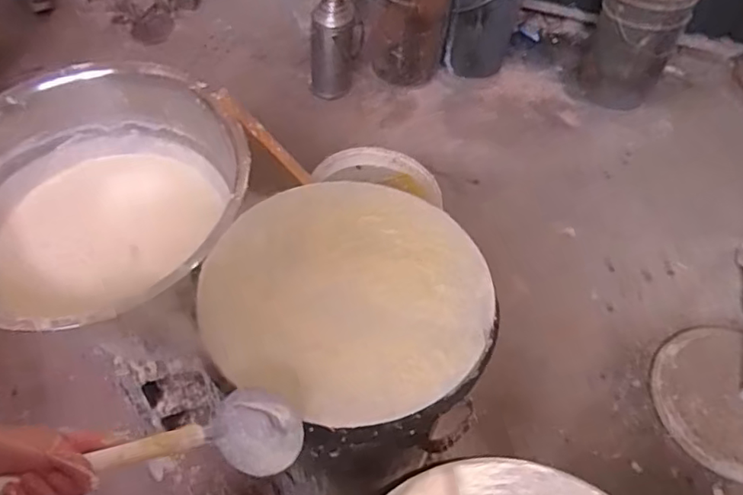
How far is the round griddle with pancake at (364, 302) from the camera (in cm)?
76.7
